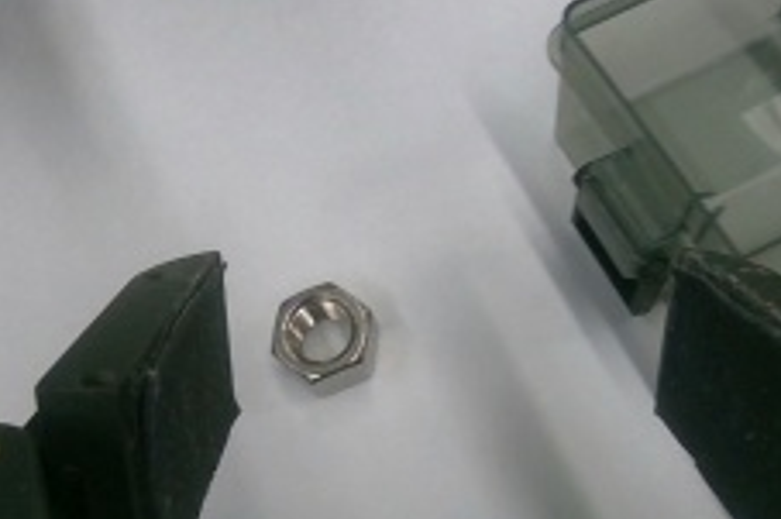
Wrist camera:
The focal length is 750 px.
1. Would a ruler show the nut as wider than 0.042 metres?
Nope
